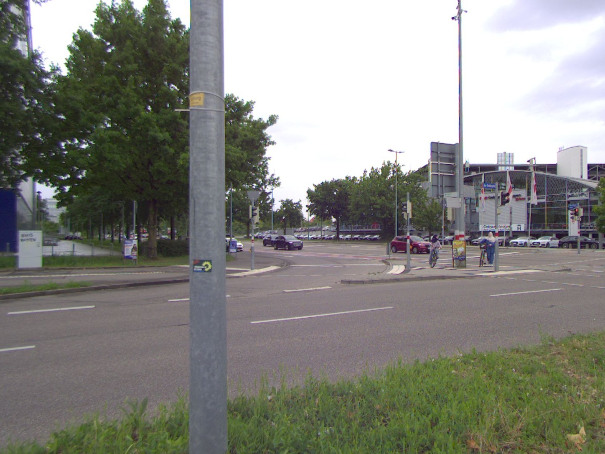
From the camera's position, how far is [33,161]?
22.4 meters

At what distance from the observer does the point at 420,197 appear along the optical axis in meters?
55.5

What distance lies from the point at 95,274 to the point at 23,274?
6.97ft

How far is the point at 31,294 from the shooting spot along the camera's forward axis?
10.7 m

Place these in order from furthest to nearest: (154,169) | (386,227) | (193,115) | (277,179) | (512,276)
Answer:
(386,227) → (277,179) → (154,169) → (512,276) → (193,115)

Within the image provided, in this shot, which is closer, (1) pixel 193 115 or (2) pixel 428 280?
(1) pixel 193 115

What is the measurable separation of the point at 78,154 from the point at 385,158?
5173 centimetres

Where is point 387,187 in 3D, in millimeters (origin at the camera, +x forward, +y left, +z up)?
(63037, -13141, 5860)

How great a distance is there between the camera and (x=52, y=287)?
37.9 ft

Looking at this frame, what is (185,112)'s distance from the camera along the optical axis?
6.76ft

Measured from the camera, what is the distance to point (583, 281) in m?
11.8

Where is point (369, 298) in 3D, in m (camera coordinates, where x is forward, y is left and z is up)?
(9.18, -1.53, -1.55)

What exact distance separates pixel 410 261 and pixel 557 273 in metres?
8.01

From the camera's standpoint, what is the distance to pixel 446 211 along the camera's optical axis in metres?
21.8

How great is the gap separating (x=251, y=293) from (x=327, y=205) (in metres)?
62.5

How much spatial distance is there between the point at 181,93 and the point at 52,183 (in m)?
24.2

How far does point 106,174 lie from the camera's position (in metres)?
25.0

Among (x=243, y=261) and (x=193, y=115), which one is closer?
(x=193, y=115)

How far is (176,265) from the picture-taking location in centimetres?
1927

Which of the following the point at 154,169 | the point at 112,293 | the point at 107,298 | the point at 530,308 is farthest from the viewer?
the point at 154,169

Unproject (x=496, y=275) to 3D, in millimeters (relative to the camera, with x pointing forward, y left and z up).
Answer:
(13579, -6576, -1572)

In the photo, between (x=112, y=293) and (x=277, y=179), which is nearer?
(x=112, y=293)

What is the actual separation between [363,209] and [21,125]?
48535mm
